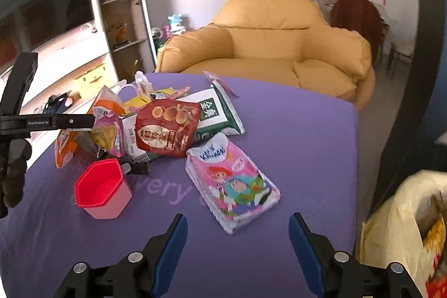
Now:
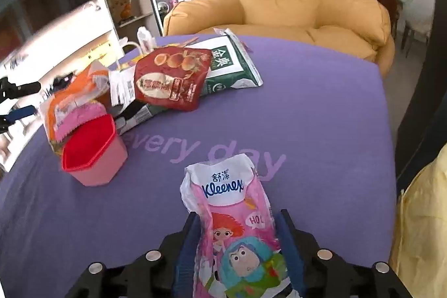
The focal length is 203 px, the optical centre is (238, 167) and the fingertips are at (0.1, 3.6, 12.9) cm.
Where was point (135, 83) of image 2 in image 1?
[136, 132]
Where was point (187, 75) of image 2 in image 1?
[180, 127]
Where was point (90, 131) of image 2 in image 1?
[101, 173]
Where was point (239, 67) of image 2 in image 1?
[224, 118]
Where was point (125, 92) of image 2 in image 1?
[128, 139]
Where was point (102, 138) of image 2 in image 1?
[112, 181]
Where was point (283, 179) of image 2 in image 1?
[263, 217]
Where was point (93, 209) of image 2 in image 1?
[103, 238]
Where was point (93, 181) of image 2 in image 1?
[104, 216]
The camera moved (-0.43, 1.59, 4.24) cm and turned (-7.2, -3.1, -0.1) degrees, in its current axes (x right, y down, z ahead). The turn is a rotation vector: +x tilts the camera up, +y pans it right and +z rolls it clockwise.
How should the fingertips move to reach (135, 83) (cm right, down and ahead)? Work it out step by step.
Same point in image 1: (136, 132)
Lens distortion: too large to triangulate
Estimated depth ≈ 17.7 cm
Right of the camera ≈ -10.6 cm
Down from the camera ≈ -8.6 cm
From the fingertips = (right, down, depth) − fingertips = (-10.6, -8.6, 17.7) − (0.1, 3.6, 12.9) = (-10.7, -12.2, 4.8) cm
Would the fingertips close on that exact spot? no
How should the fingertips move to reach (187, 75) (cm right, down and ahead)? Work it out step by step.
Same point in image 1: (180, 127)
Lens distortion: too large to triangulate
Estimated depth ≈ 18.3 cm
Right of the camera ≈ -5.0 cm
Down from the camera ≈ -9.1 cm
From the fingertips = (right, down, depth) − fingertips = (-5.0, -9.1, 18.3) − (0.1, 3.6, 12.9) = (-5.1, -12.7, 5.4) cm
Would the fingertips close on that exact spot? no
